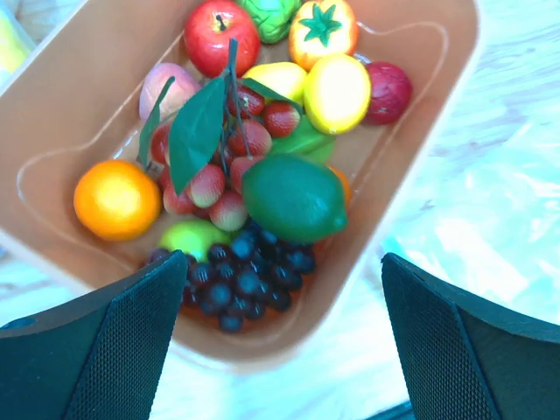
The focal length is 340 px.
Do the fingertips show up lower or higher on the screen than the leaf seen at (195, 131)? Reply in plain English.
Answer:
The fingertips are lower in the shot.
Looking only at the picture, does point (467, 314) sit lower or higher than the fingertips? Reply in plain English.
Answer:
Point (467, 314) is lower in the picture.
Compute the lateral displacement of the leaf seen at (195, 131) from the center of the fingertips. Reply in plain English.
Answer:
The arm's lateral step to align the jaws with the leaf seen at (195, 131) is 6.5 centimeters to the left.
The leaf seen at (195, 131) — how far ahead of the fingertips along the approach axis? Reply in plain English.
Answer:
The axial distance from the jaws to the leaf seen at (195, 131) is 12.3 centimeters.
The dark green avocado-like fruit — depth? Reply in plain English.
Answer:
The camera depth at the dark green avocado-like fruit is 24.2 centimeters.
